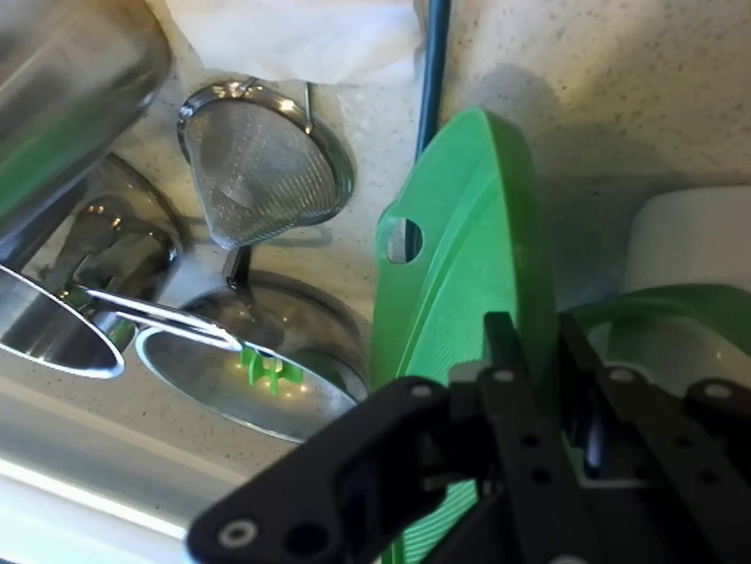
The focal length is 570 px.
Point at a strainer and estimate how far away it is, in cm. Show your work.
Pixel: (266, 155)
Edge pixels: (241, 81), (290, 228)
Span in the image = √((290 - 241)² + (228 - 81)²) = 155 px
Real span ≈ 7.5 cm
Distance from the camera = focal length · real span / span in the image = 570 · 7.5 / 155 = 27.6 cm
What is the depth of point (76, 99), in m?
0.24
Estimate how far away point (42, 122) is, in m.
0.23
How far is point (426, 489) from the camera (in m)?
0.12
